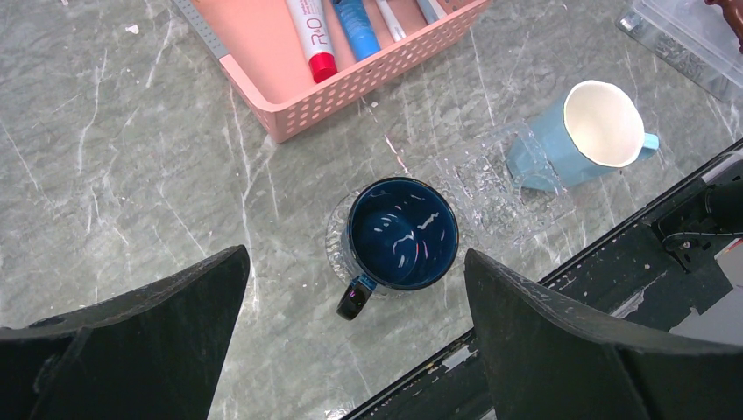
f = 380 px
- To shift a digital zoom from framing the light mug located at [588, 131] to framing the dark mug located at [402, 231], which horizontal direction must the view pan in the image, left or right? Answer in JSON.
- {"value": "left"}
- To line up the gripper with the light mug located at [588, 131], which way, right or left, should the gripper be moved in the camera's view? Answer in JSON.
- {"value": "right"}
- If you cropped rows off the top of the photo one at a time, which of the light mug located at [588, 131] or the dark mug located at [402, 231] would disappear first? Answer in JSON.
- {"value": "the light mug"}
